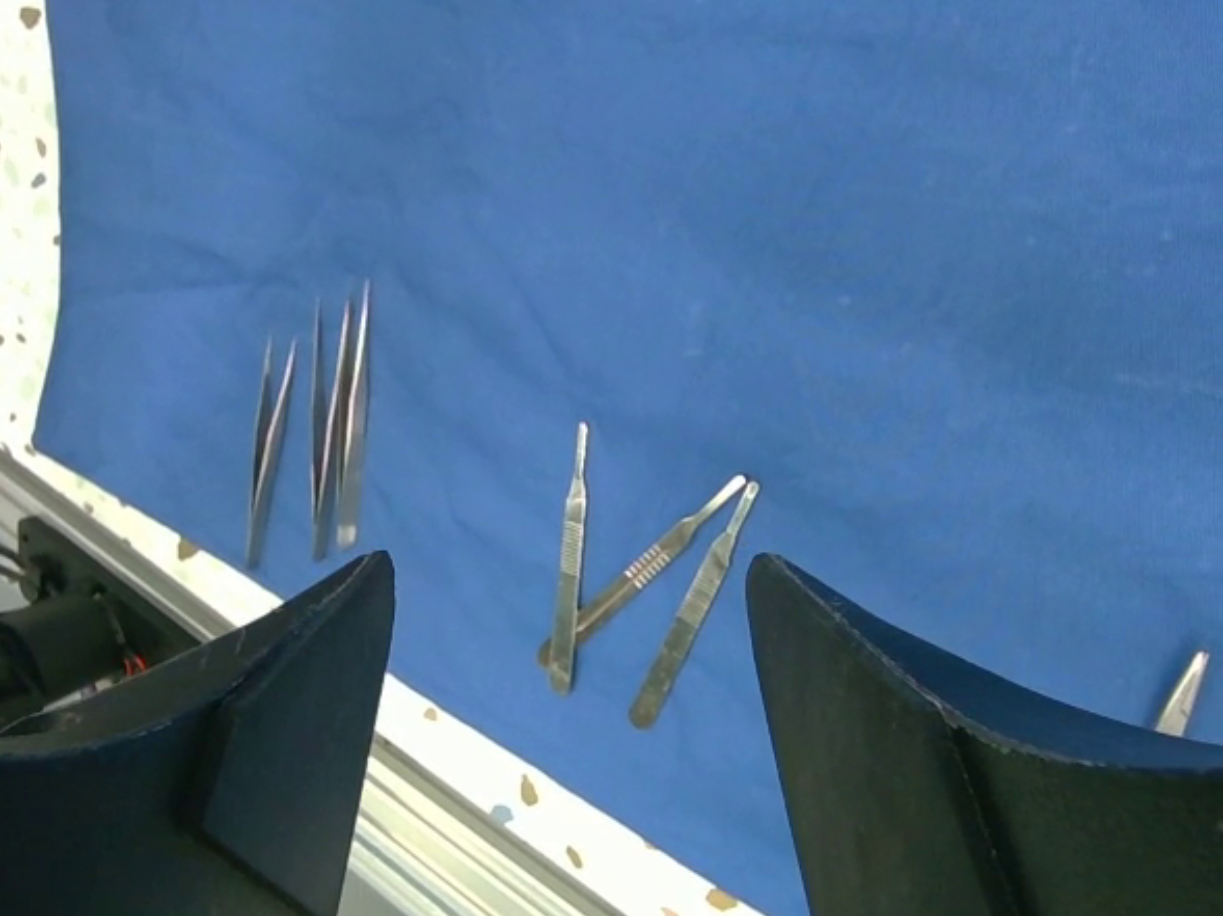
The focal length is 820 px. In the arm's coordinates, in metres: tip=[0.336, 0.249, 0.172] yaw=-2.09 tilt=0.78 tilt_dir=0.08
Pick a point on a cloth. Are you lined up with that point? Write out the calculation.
Cloth: at (858, 231)
Going straight down, the gripper lands at: (796, 425)
Error right in the picture ≈ 0.017 m
Error up in the picture ≈ 0.064 m
Picture right, in the arm's axes = (cos(yaw), sin(yaw)) = (cos(-2.09), sin(-2.09)) = (-0.496, -0.868)
Picture up, in the arm's axes = (-sin(yaw), cos(yaw)) = (0.868, -0.496)
Move = error right × picture right + error up × picture up = 0.017 × (-0.496, -0.868) + 0.064 × (0.868, -0.496) = (0.047, -0.046) m
New position = tip + move = (0.336, 0.249) + (0.047, -0.046) = (0.383, 0.203) m
Distance to move = √(0.047² + (-0.046)²) = 0.066 m
Lined up (within 0.02 m)? 0.066 ≥ 0.02, so no
